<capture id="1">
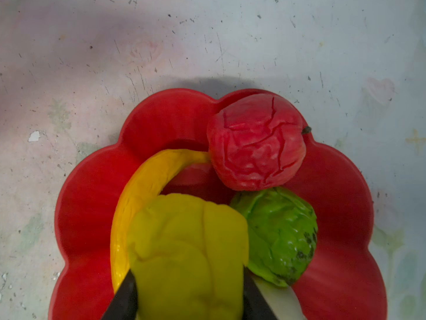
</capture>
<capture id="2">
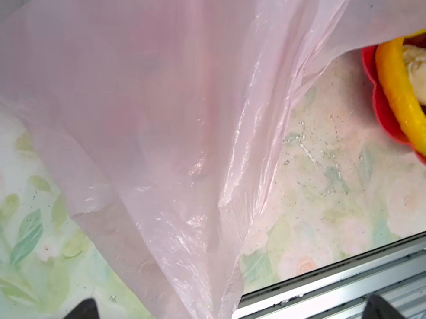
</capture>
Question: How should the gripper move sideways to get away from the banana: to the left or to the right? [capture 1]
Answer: right

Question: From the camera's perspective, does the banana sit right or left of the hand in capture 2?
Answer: right

